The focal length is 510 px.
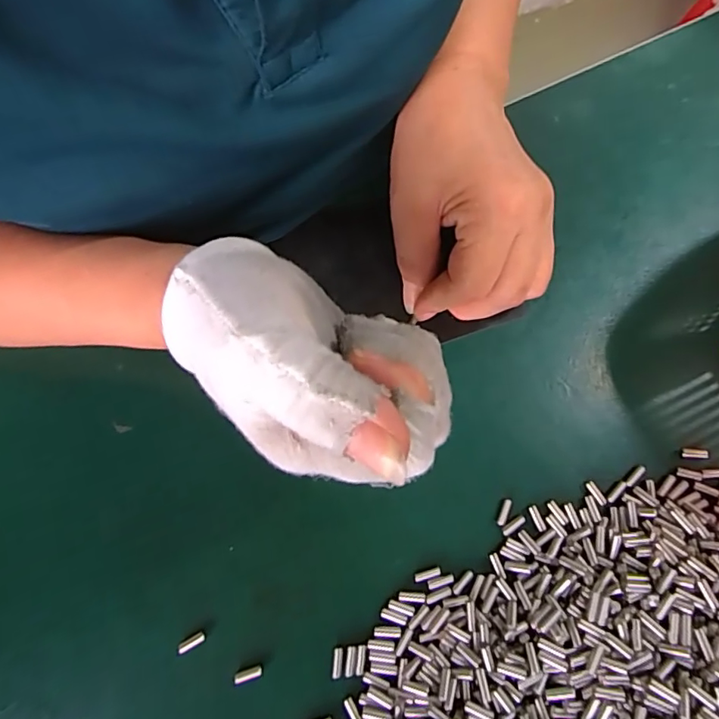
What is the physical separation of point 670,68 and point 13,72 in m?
0.369

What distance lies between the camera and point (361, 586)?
25.7 centimetres

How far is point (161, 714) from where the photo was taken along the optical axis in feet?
0.801

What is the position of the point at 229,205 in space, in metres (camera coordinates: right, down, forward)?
(-0.059, -0.070, 0.231)

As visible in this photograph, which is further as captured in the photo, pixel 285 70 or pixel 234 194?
pixel 234 194

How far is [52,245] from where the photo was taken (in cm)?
21.6

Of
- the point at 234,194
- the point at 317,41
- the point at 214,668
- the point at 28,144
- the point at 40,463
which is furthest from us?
the point at 40,463

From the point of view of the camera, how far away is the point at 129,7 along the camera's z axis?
15.0cm

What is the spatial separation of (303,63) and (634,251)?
220 millimetres

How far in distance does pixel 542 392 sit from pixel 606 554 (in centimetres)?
8.8

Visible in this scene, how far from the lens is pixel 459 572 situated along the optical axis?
258mm

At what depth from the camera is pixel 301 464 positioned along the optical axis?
6.64 inches

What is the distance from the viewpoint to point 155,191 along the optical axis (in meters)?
0.198

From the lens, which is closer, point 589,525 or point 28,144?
point 28,144

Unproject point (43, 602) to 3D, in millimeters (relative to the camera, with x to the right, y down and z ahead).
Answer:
(-160, 123, 257)

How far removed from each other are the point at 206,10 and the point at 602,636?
301 millimetres

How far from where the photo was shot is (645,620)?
0.238 m

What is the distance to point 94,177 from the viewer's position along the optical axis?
0.182 metres

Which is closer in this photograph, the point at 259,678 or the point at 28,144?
the point at 28,144

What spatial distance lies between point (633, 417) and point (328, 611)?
198mm

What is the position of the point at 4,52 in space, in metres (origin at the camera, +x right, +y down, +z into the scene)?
(-0.099, -0.086, 0.142)

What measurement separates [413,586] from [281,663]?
0.074 metres

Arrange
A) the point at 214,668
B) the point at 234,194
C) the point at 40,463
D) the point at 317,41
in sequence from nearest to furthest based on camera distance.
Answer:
the point at 317,41 → the point at 234,194 → the point at 214,668 → the point at 40,463
